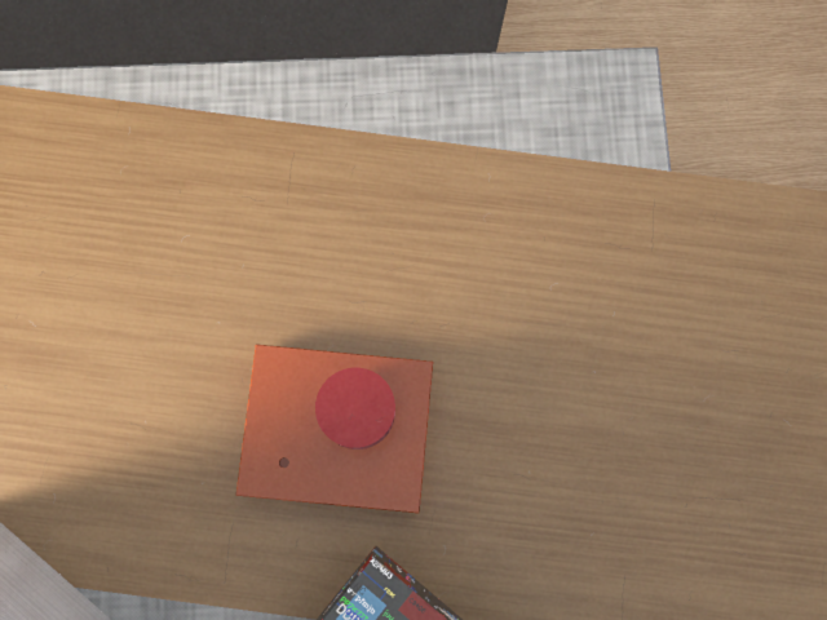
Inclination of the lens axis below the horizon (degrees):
79
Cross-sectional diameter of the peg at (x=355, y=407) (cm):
3
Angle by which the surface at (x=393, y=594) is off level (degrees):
0
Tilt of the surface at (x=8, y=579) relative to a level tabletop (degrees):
90
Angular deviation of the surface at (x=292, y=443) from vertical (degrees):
90
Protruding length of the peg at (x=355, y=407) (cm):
2
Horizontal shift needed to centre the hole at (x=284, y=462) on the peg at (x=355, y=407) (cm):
4
